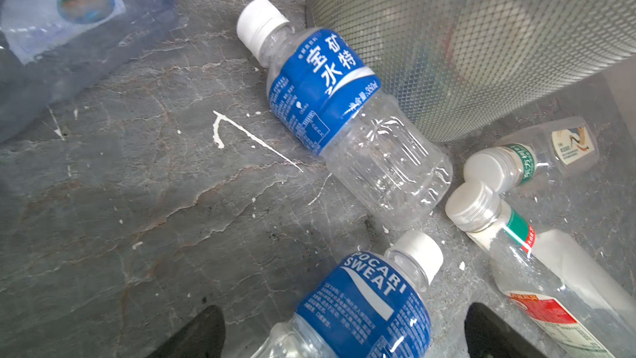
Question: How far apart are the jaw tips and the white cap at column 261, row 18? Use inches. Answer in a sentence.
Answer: From the end effector fingertips to the white cap at column 261, row 18 it is 6.4 inches.

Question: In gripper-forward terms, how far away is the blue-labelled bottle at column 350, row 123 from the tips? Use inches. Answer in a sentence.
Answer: Counting only the direction the gripper points, the blue-labelled bottle at column 350, row 123 is ahead of the jaw tips by 3.2 inches.

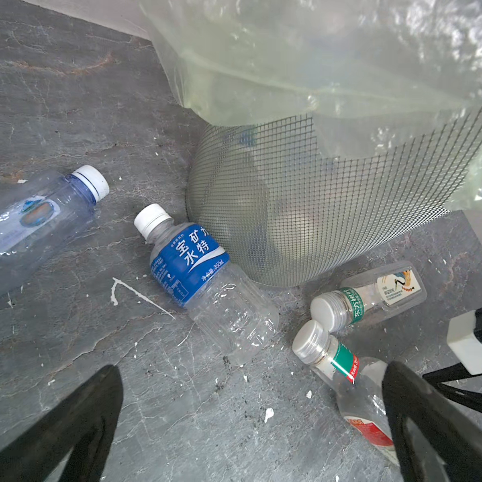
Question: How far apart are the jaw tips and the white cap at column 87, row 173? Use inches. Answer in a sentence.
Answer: From the end effector fingertips to the white cap at column 87, row 173 it is 9.5 inches.

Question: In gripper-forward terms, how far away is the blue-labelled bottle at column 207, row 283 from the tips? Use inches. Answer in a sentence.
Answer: Counting only the direction the gripper points, the blue-labelled bottle at column 207, row 283 is ahead of the jaw tips by 5.1 inches.

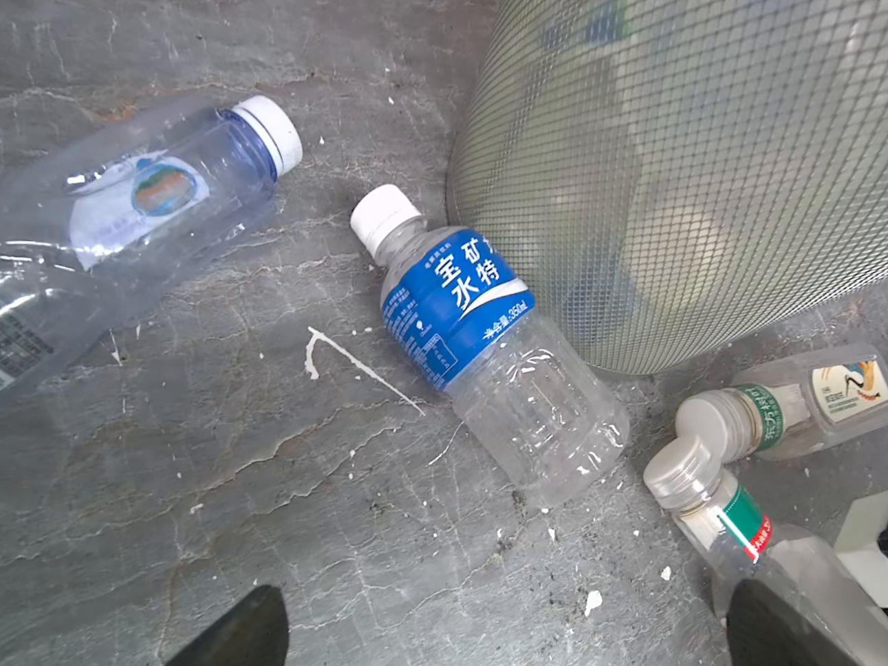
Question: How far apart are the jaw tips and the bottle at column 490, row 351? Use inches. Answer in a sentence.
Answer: From the end effector fingertips to the bottle at column 490, row 351 it is 4.7 inches.

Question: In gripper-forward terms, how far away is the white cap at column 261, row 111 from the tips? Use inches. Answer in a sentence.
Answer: Counting only the direction the gripper points, the white cap at column 261, row 111 is ahead of the jaw tips by 6.9 inches.

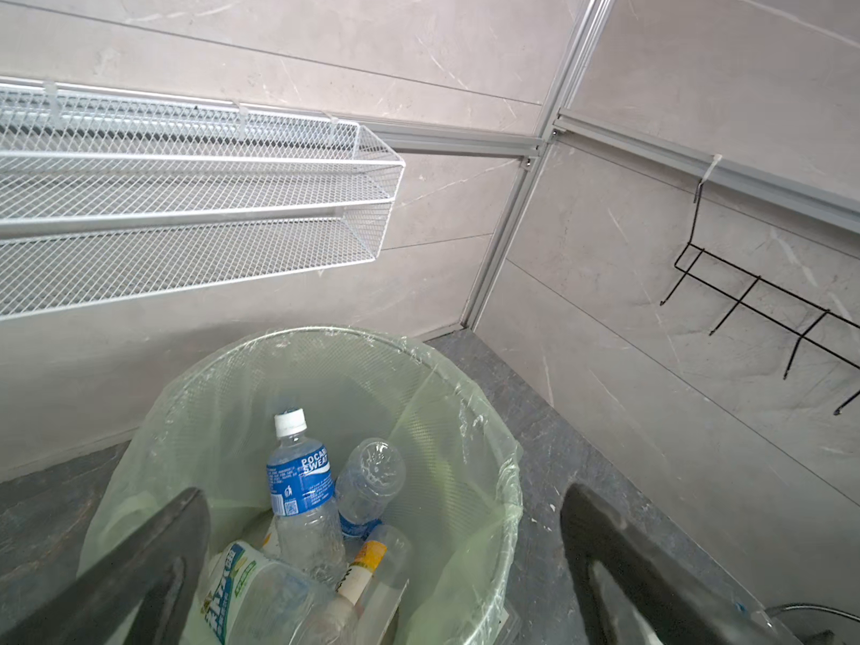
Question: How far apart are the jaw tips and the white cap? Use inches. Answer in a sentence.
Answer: From the end effector fingertips to the white cap it is 11.8 inches.

